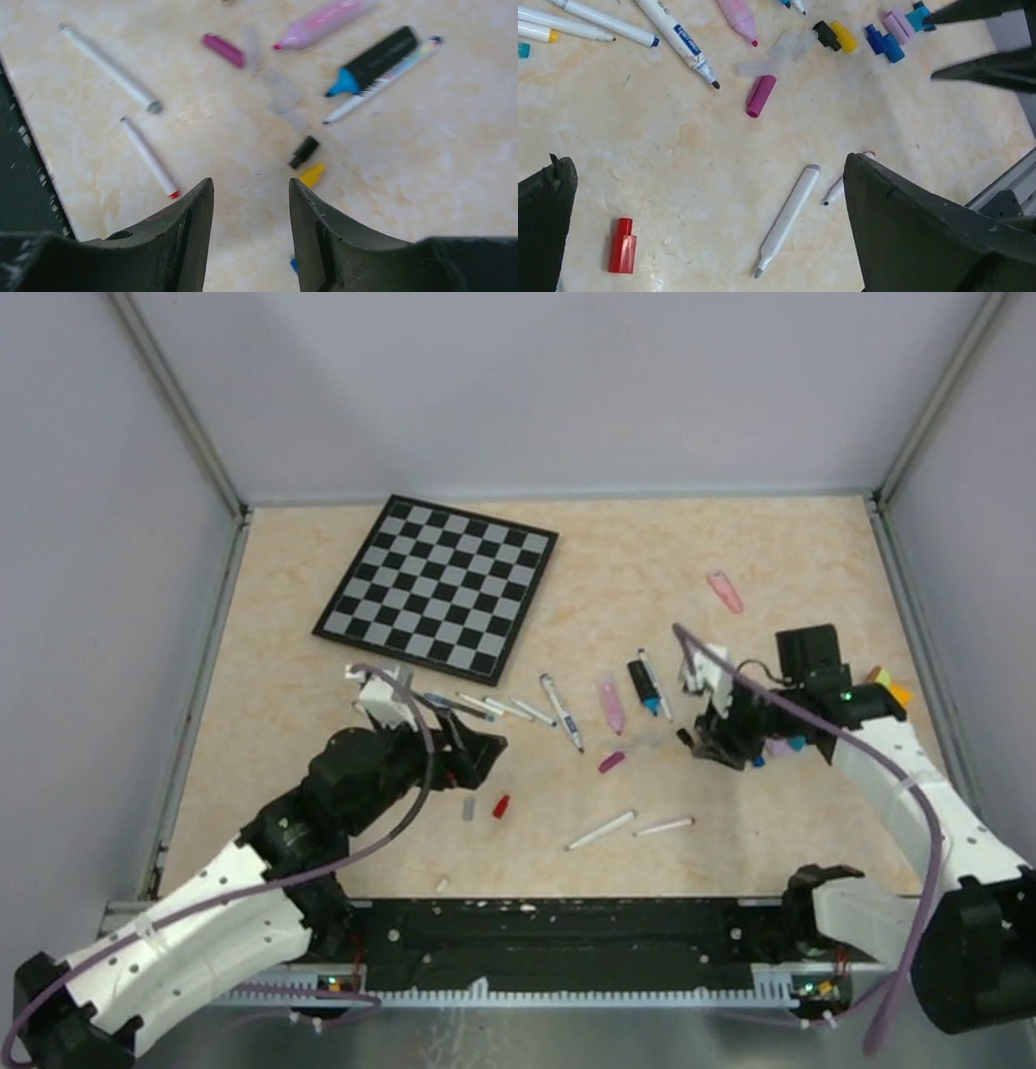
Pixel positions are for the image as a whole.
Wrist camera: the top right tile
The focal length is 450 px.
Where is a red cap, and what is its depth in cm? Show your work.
Pixel: (622, 245)
Endpoints: (620, 272), (626, 218)
Size in the image = √((626 − 620)² + (272 − 218)²) = 54 px
Physical size ≈ 3.3 cm
Depth = focal length × physical size / size in the image = 450 × 3.3 / 54 = 27.5 cm
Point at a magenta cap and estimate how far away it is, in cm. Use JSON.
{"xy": [761, 95], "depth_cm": 37.6}
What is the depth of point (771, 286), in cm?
34.2
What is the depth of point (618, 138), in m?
0.309
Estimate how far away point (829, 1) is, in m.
0.475
